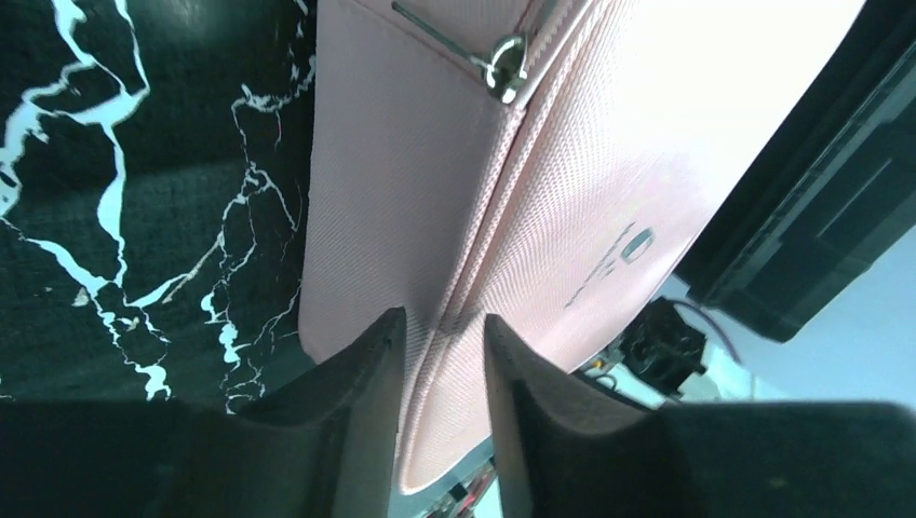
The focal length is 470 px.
Need the left-right offset of the metal zip slider wrt the fingertips. Report lengths in mm. Leave out the unit. Use signs: + is right.
Answer:
+14
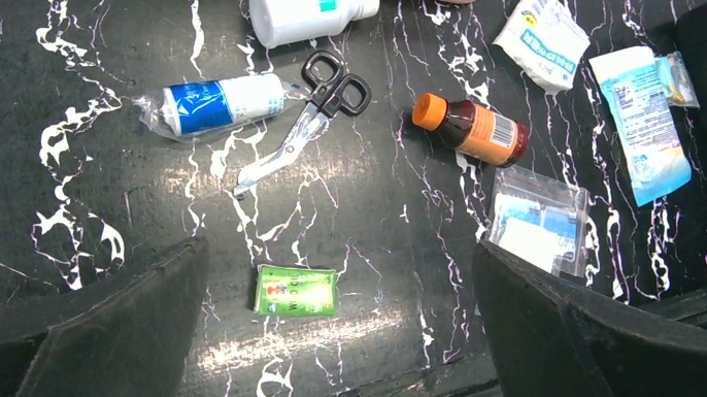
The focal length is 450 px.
Need the left-right offset of the white bottle at (303, 8) wrt the fingertips. Report lengths in mm. Leave out the unit. Count right as positive.
Answer:
-28
